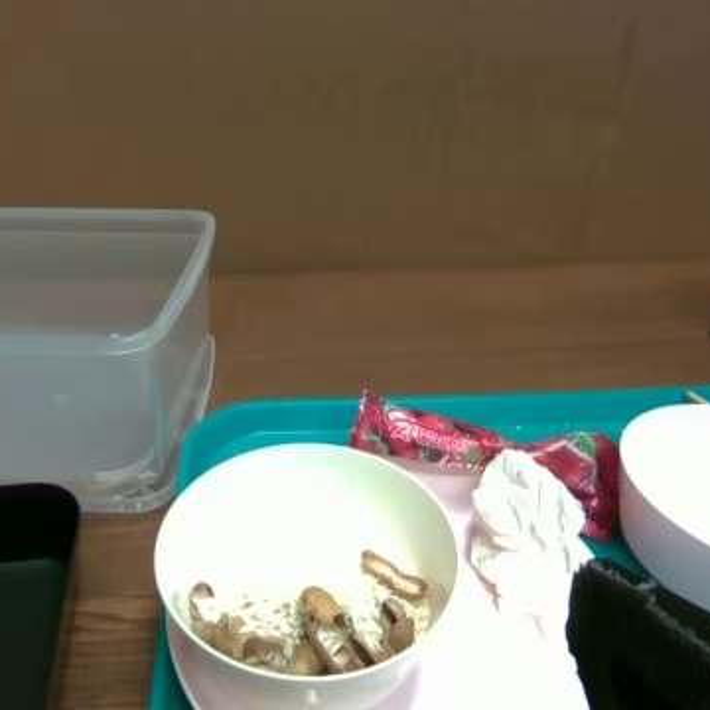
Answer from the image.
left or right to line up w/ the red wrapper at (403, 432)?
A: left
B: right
B
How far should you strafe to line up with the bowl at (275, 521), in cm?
Right by 0.5 centimeters
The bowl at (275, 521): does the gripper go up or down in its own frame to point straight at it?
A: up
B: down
B
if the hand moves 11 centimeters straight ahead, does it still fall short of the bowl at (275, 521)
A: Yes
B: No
A
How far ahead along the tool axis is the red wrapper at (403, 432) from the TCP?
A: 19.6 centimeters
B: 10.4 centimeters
A
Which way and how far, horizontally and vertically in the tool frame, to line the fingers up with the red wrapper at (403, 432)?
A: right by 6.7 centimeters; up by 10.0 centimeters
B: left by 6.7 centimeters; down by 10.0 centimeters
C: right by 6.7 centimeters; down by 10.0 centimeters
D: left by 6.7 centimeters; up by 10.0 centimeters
C
